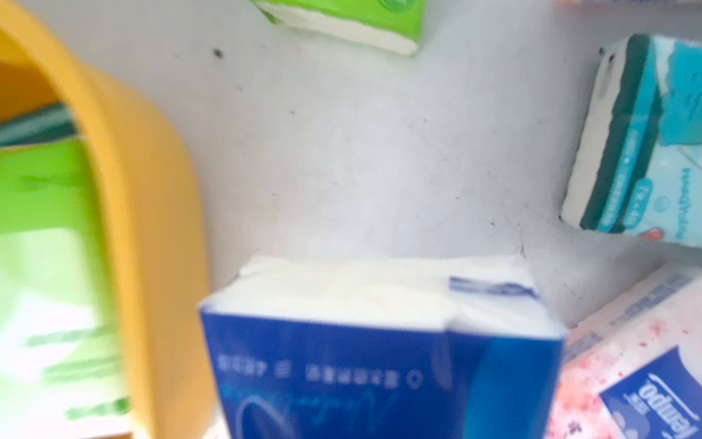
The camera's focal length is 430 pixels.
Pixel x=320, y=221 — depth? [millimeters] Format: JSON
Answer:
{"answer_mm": 160}
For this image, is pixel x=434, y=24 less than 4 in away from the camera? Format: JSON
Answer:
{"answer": false}
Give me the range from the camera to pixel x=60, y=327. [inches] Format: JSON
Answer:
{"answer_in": 4.3}
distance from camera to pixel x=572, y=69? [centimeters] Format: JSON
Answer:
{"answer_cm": 14.6}
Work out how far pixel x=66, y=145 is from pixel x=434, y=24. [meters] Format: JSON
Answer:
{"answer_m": 0.111}
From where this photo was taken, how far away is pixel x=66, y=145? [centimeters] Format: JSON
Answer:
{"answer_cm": 10.9}
